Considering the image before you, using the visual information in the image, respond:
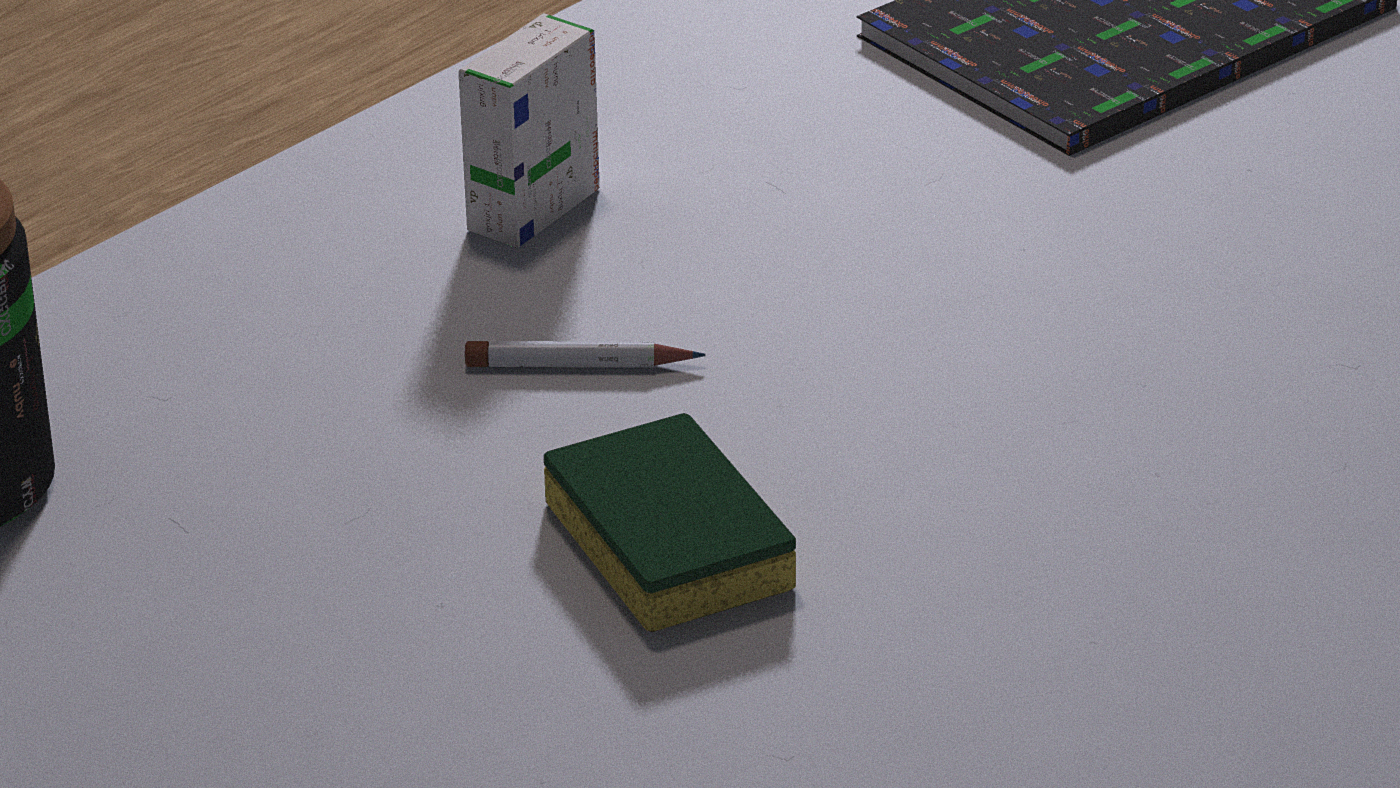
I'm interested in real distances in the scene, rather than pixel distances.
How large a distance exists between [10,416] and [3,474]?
27 millimetres

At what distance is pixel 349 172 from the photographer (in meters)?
1.974

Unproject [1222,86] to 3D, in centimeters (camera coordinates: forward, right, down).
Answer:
(203.0, 26.0, -15.3)

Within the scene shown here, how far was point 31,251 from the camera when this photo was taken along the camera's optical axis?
3608 millimetres

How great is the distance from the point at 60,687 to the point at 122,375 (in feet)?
0.743

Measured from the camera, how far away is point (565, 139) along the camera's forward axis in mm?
1918

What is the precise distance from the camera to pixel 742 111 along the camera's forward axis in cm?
201.7

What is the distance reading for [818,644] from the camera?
1.657 metres

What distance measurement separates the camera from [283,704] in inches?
64.16

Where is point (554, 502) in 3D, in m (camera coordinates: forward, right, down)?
(1.729, -0.062, 0.046)

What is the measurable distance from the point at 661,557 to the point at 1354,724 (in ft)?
0.938

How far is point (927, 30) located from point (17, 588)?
1.965ft

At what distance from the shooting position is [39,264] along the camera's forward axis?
3590 mm

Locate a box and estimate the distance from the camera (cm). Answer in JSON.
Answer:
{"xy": [529, 129], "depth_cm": 188.9}

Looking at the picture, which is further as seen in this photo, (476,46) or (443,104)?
(476,46)

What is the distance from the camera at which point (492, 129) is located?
74.18 inches

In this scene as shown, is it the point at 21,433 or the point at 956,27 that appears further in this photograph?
the point at 956,27

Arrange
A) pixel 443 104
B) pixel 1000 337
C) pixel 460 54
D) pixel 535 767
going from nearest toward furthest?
pixel 535 767, pixel 1000 337, pixel 443 104, pixel 460 54
